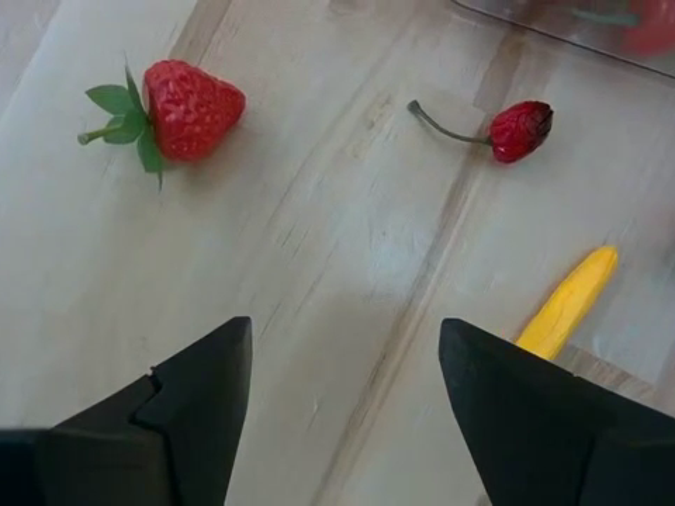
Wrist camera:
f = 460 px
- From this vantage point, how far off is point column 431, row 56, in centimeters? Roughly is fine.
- 17 centimeters.
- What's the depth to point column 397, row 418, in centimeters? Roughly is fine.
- 17 centimeters.
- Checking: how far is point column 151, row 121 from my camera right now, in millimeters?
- 142 millimeters.
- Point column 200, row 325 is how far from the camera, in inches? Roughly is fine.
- 6 inches.
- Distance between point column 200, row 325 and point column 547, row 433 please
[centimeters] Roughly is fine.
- 12 centimeters.
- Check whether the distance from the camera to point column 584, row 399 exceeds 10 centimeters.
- No.
